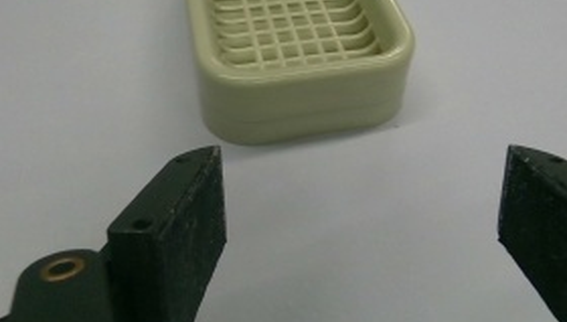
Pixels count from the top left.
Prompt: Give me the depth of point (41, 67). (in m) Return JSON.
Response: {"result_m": 0.200}

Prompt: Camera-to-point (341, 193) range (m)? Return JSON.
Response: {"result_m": 0.163}

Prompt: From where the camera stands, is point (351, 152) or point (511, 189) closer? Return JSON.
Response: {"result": "point (511, 189)"}

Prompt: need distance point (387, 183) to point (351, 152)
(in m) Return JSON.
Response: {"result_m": 0.019}

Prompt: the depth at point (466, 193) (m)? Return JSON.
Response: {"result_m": 0.163}

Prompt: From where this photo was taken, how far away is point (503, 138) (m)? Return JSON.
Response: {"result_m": 0.178}

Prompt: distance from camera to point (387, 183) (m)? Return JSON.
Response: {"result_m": 0.165}

